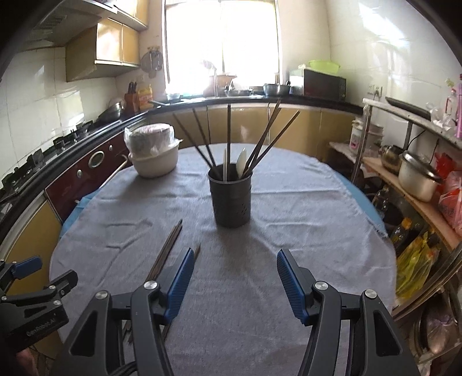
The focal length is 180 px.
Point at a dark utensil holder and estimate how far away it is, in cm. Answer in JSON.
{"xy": [230, 196], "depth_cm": 29.8}
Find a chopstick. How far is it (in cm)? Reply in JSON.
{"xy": [166, 329], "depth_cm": 18.5}
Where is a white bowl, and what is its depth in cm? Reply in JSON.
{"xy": [156, 166], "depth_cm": 49.8}
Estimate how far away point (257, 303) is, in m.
0.218
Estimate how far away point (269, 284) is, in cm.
24.1
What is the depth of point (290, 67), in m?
1.315
